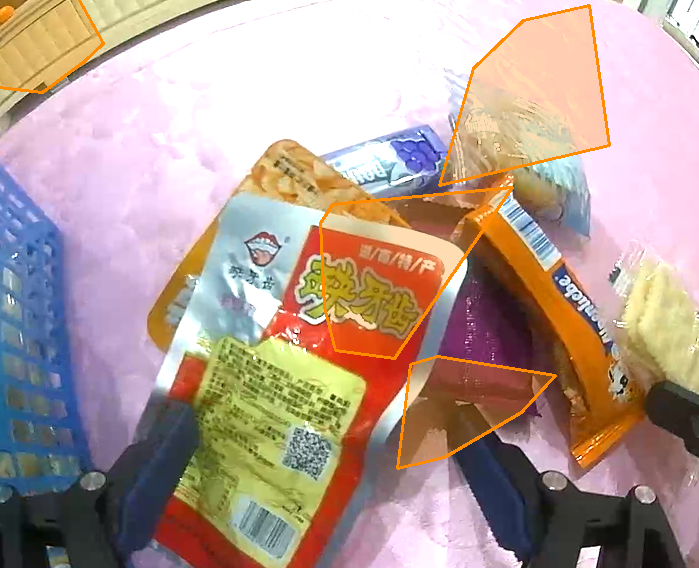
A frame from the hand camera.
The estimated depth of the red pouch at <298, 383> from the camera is 9 cm.
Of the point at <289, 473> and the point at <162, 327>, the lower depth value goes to the point at <289, 473>.
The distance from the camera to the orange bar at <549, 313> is 9 cm.
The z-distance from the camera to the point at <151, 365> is 11 cm.
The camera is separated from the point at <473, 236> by 10 cm.
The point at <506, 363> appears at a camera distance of 10 cm.
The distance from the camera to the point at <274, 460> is 8 cm.
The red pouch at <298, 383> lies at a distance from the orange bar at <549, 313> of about 7 cm.
